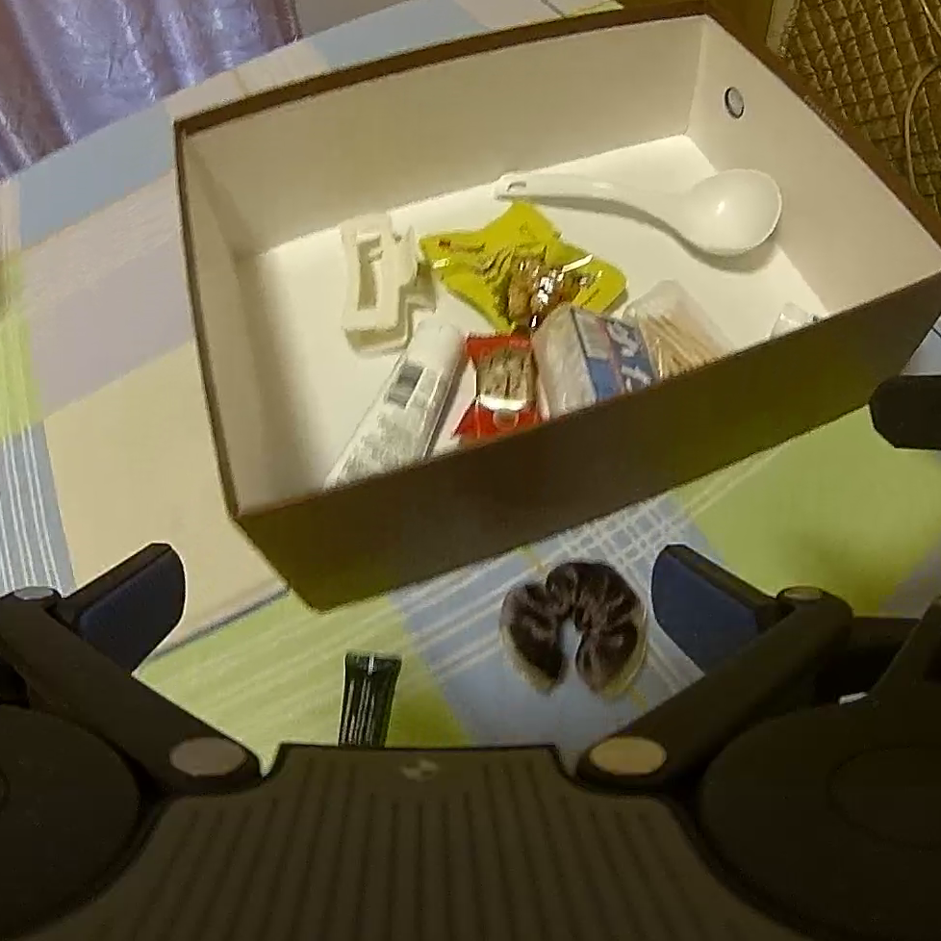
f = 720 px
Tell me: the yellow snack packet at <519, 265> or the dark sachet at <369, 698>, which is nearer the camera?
The dark sachet
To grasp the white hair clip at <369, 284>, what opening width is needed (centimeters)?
Roughly 3.9 cm
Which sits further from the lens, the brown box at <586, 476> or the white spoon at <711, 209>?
The white spoon
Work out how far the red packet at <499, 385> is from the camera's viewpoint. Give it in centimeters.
Roughly 35.4 cm
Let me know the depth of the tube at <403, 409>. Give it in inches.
Roughly 13.8 in
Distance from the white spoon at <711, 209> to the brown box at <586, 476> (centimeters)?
Roughly 23.2 cm
